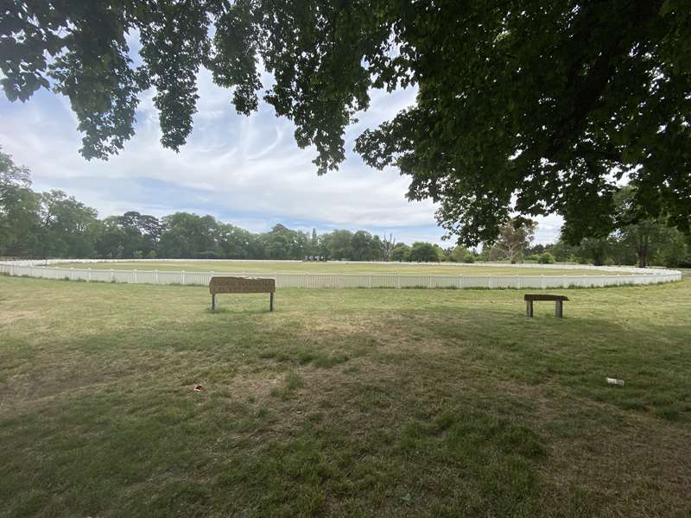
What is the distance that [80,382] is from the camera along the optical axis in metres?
4.04

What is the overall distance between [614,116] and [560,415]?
14.7ft

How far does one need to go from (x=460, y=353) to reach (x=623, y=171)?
5.33 metres

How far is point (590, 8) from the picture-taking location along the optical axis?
3877mm

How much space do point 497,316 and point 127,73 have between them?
10.1m

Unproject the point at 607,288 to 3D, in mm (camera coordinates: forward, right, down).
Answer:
(15625, 13992, 1591)

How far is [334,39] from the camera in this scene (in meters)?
4.73

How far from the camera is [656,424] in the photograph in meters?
3.10

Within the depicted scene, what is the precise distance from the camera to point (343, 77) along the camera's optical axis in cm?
490

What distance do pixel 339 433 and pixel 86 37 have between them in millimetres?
6018

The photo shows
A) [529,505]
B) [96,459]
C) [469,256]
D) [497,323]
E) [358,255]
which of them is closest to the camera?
[529,505]

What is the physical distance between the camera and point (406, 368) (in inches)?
181

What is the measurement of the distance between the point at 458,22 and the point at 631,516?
4.84 m

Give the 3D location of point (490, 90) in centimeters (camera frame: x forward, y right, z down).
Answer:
(383, 189, -221)

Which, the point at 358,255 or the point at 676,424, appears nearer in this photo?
the point at 676,424

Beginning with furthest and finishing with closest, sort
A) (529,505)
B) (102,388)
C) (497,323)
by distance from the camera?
(497,323) > (102,388) > (529,505)

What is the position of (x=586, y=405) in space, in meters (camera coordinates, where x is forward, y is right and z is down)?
(3.50, 2.87, 1.75)

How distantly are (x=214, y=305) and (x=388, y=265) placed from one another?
1547 inches

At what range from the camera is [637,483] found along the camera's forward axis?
2236mm

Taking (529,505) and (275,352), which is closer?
(529,505)

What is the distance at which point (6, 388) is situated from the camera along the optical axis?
3.90m

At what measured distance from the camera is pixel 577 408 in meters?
3.41

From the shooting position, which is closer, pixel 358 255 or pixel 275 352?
pixel 275 352
